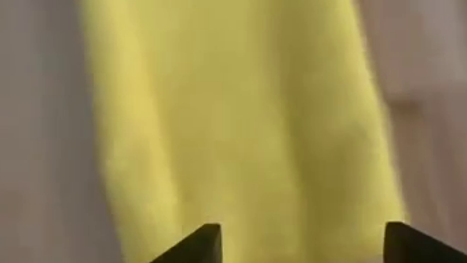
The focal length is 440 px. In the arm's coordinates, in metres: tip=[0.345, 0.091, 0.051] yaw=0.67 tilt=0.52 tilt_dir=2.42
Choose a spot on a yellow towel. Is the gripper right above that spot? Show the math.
Yellow towel: at (240, 119)
Spot straight below the gripper: (309, 239)
Error right in the image: about -0.024 m
Error up in the image: about 0.045 m
Image right, in the arm's axes = (cos(yaw), sin(yaw)) = (cos(0.67), sin(0.67)) = (0.784, 0.621)
Image up, in the arm's axes = (-sin(yaw), cos(yaw)) = (-0.621, 0.784)
Move = error right * image right + error up * image up = -0.024 * (0.784, 0.621) + 0.045 * (-0.621, 0.784) = (-0.047, 0.020) m
Target = tip + move = (0.345, 0.091) + (-0.047, 0.020) = (0.298, 0.111) m
Length of the move = sqrt((-0.047)^2 + 0.020^2) = 0.051 m
Lined up (within 0.02 m)? 0.051 >= 0.02, so no
